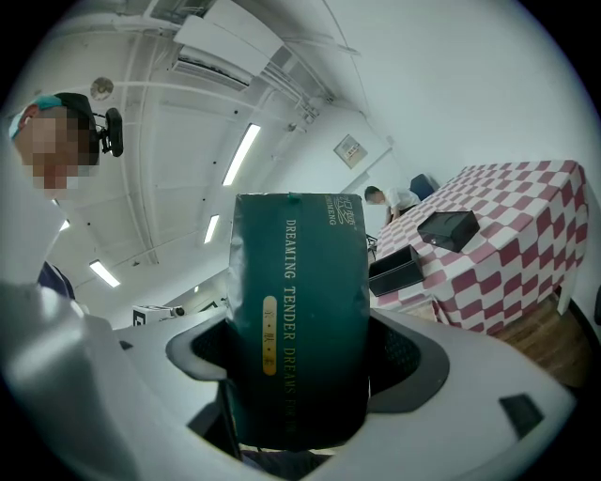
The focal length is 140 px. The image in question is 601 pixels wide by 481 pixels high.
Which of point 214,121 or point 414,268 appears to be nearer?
point 414,268

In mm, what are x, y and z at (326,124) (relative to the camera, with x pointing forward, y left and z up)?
(2407, -539, 2326)

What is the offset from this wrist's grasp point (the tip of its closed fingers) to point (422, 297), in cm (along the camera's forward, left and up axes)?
(24.4, -39.8, -13.6)

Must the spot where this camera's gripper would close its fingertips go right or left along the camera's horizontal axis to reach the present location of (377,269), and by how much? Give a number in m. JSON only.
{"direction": "right", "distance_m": 0.353}

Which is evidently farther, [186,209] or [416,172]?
[186,209]

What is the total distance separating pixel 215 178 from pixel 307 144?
6.872ft

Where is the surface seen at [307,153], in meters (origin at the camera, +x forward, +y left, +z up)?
(2.819, -0.167, 1.853)

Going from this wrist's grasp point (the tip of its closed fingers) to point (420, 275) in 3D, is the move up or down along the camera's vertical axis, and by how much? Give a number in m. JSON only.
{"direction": "down", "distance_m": 0.071}

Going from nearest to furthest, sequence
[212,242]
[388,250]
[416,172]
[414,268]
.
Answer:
[414,268], [388,250], [416,172], [212,242]

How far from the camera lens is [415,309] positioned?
1.156 feet

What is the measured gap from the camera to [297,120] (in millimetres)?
2277

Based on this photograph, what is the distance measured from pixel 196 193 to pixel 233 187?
887 millimetres

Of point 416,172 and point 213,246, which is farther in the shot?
point 213,246

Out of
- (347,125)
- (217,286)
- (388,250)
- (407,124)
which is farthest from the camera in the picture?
(217,286)

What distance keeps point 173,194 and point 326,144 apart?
321.2 cm

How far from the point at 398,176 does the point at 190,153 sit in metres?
3.663

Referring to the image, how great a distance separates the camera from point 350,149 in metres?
2.415

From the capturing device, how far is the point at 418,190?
64.63 inches

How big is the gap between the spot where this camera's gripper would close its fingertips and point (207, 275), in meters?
4.954

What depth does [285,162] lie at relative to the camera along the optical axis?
3097 millimetres

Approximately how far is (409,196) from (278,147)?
2.613 metres

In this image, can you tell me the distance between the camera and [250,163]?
2868 millimetres

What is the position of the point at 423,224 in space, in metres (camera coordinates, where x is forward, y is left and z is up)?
(0.532, -0.576, 0.067)

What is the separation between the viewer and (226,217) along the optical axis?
4000 millimetres

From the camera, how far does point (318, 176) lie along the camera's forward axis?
290.3cm

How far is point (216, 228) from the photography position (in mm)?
4092

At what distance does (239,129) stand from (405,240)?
9.104 feet
